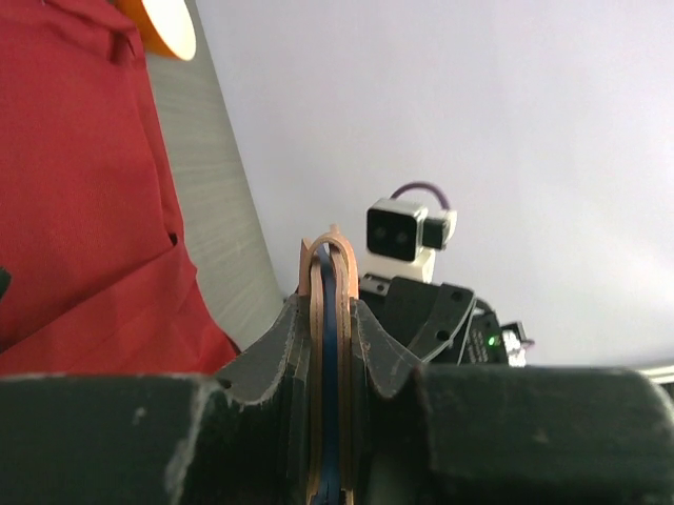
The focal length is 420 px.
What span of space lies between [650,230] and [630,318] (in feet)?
0.56

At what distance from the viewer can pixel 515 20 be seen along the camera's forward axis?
0.69 m

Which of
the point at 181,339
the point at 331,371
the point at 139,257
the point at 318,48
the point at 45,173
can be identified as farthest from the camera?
the point at 318,48

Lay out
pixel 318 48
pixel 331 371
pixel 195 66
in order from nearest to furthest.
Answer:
1. pixel 331 371
2. pixel 195 66
3. pixel 318 48

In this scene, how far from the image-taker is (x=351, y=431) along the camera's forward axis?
109 mm

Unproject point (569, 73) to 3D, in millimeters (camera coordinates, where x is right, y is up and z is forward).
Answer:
(390, 307, 691)

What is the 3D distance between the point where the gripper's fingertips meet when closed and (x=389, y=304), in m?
0.15

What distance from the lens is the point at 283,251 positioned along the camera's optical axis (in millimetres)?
837

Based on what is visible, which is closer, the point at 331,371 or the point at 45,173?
the point at 331,371

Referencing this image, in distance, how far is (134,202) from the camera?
0.938 ft

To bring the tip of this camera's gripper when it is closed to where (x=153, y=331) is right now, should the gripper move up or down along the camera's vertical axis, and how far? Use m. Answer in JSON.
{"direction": "down", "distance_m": 0.033}

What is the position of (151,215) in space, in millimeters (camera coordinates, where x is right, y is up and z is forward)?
(-133, 28, 294)

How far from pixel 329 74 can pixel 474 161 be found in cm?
30.8

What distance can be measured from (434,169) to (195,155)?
417 mm

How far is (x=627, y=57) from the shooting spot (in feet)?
2.21

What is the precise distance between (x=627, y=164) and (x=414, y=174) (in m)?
0.36

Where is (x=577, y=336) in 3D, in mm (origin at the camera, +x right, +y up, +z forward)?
(468, -159, 801)

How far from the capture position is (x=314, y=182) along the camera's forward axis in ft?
2.62

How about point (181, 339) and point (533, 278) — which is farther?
point (533, 278)

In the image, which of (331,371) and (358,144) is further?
(358,144)

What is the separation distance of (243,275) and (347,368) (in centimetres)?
57.8

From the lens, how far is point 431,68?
72.4 centimetres

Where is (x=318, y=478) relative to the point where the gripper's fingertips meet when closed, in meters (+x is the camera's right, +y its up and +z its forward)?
(-0.002, -0.039, -0.044)

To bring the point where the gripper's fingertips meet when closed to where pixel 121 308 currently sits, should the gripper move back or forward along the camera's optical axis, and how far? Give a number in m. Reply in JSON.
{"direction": "forward", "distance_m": 0.089}

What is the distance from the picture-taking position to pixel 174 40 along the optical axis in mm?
511

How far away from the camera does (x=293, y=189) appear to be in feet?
2.64

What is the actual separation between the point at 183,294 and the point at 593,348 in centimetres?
79.9
